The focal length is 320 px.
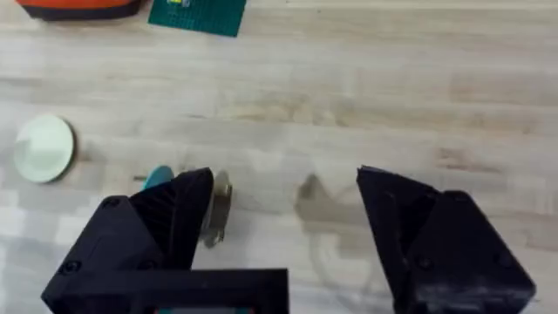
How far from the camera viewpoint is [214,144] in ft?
1.594

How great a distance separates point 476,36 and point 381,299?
377 millimetres

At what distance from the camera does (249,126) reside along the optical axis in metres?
0.479

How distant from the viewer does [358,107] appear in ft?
1.482

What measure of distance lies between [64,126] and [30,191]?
123 millimetres

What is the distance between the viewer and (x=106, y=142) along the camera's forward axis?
1.713ft

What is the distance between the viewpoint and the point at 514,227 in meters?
0.394

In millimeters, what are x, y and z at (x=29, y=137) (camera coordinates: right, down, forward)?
(-440, -26, 552)

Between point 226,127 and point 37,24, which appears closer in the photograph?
point 226,127

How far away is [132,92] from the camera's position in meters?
0.526

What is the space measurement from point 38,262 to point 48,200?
0.332 feet

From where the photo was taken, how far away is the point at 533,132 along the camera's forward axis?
405 millimetres

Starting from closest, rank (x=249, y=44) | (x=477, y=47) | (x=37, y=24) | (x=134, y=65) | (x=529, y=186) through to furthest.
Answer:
(x=529, y=186) < (x=477, y=47) < (x=249, y=44) < (x=134, y=65) < (x=37, y=24)

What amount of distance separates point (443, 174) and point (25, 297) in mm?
664

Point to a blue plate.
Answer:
[159, 178]

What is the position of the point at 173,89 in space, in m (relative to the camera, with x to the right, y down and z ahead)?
(-0.175, -0.102, 0.513)

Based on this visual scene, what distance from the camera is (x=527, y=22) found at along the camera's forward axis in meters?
0.426
